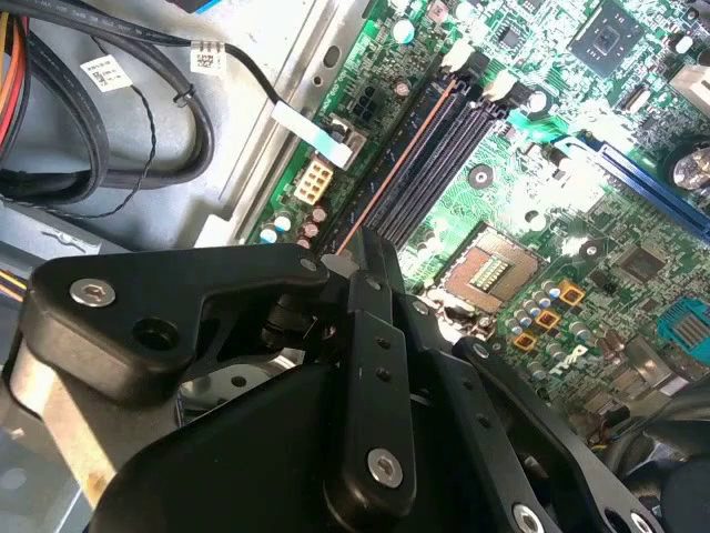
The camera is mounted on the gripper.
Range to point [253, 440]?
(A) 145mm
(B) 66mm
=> (B)
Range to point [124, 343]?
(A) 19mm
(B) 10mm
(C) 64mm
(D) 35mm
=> (C)
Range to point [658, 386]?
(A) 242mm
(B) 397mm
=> (A)
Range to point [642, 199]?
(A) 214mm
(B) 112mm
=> (A)
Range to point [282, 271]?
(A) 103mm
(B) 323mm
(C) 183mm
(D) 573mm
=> (A)
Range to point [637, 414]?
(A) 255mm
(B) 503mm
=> (A)
